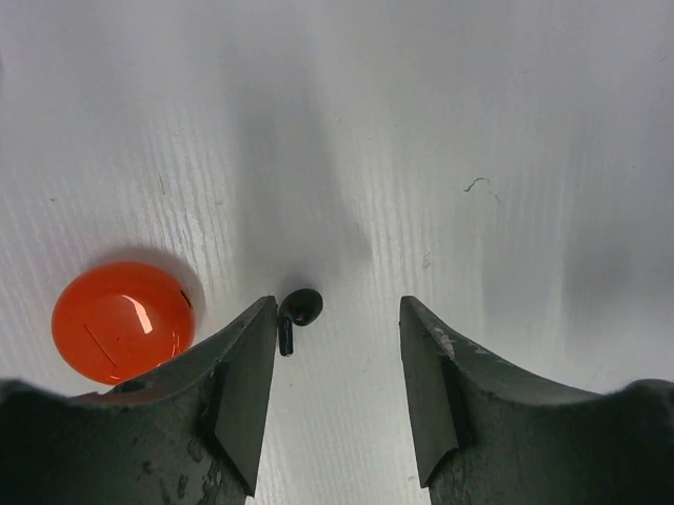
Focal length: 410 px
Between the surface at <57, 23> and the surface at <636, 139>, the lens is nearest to the surface at <57, 23>.
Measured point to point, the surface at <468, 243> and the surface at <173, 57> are 13.4 centimeters apart.
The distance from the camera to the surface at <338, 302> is 17.8 centimeters.
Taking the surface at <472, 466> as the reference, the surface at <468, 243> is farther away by 11.0 centimeters.
